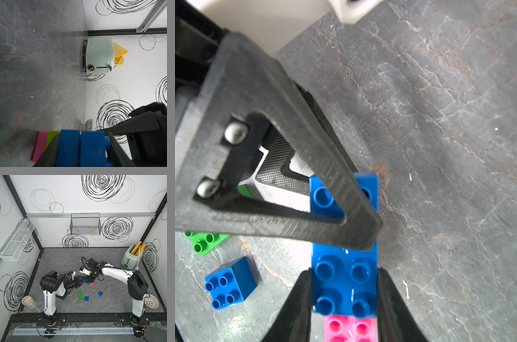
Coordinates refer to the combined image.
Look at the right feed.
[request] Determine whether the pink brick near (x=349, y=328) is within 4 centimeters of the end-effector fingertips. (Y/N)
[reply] Y.
